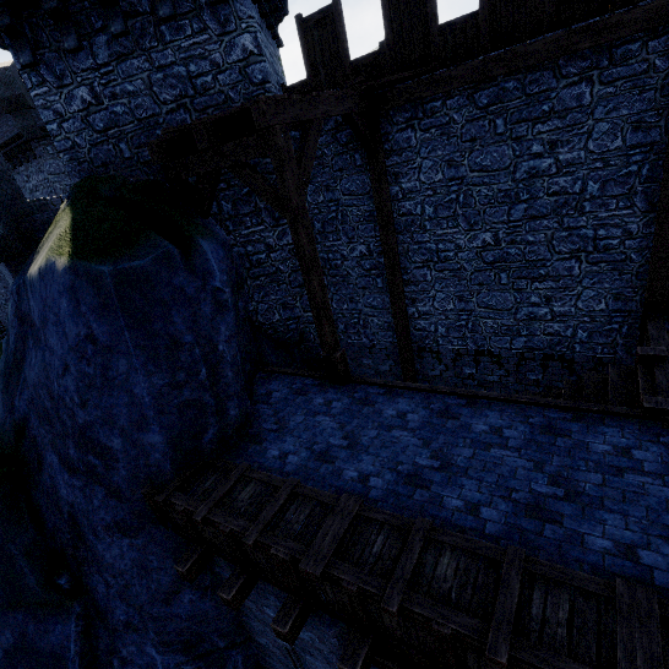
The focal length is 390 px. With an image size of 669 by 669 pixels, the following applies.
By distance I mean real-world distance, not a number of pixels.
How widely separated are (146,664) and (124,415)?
4915 mm

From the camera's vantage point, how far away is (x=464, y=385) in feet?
35.1

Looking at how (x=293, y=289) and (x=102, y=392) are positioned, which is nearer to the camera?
(x=102, y=392)

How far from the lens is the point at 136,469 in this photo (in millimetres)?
6567

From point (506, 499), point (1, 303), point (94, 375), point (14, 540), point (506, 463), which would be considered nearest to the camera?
point (506, 499)

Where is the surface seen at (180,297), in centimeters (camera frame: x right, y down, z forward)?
(-262, -62, 658)

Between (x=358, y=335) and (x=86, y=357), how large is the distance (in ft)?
23.5

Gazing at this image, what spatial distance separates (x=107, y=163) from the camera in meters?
8.69

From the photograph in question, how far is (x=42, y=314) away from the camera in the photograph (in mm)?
6997

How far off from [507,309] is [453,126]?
4.03 m

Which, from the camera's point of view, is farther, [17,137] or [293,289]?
[17,137]

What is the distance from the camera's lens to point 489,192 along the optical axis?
27.1ft

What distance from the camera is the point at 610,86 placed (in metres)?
6.73

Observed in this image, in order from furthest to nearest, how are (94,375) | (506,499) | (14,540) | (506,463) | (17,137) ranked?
1. (17,137)
2. (14,540)
3. (94,375)
4. (506,463)
5. (506,499)

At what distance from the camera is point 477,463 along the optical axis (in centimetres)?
543

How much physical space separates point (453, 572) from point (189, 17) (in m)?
10.1

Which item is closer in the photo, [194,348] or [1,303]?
[194,348]

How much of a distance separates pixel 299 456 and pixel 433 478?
7.04 feet

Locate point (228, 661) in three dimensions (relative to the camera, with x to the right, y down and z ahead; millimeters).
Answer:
(-2151, 6623, 7541)

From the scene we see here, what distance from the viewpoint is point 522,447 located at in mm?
5525

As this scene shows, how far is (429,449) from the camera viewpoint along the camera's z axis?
586cm

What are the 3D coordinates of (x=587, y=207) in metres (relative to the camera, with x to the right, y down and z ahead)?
(4.67, -2.33, 7.60)

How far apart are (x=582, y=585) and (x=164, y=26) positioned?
10.8 meters
